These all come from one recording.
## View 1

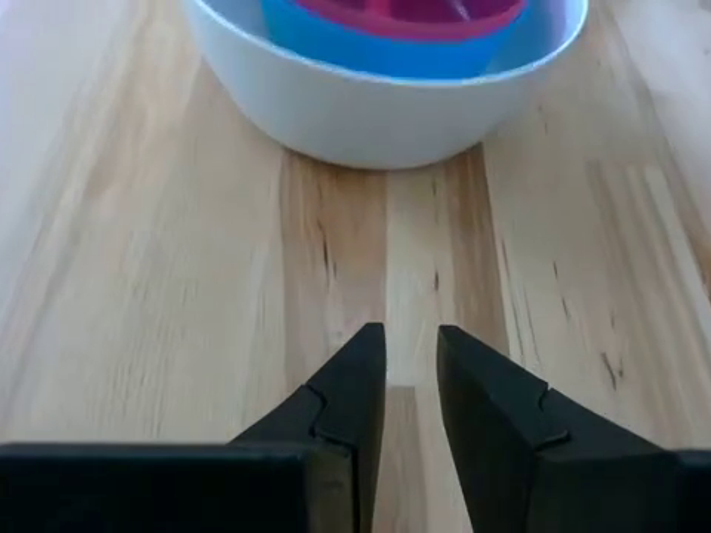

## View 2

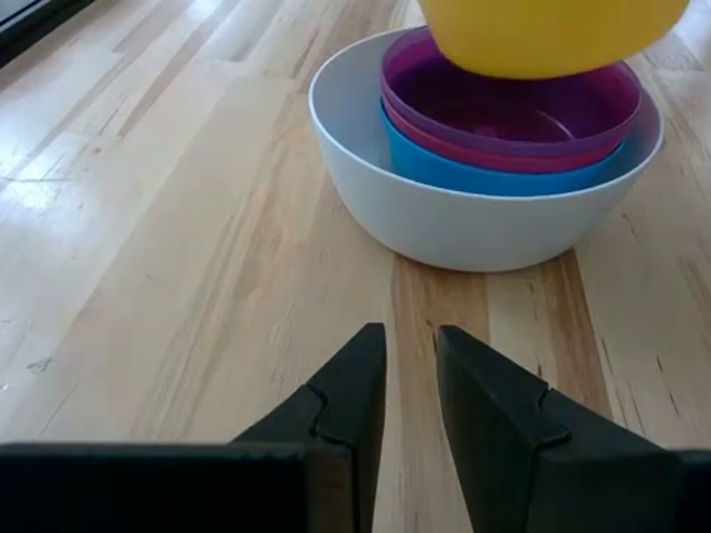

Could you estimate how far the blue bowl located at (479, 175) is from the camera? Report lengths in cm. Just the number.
19.4
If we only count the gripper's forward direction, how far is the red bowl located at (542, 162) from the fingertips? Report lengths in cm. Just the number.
9.5
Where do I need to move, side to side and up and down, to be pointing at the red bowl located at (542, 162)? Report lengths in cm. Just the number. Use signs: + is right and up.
[+5.7, +3.1]
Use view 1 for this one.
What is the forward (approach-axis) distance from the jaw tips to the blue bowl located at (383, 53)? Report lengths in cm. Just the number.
8.1
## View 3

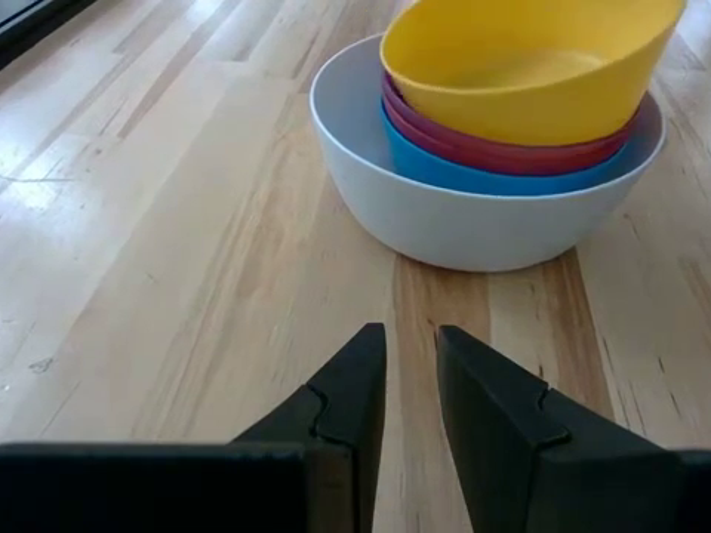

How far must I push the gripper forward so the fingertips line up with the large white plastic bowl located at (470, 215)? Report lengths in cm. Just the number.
7.9
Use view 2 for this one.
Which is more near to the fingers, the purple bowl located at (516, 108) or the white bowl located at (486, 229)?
white bowl
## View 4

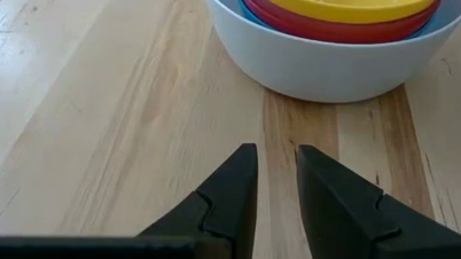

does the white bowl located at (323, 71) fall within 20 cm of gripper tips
Yes
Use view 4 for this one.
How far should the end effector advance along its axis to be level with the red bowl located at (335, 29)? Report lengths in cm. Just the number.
8.1
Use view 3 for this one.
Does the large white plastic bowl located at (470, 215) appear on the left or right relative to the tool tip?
right
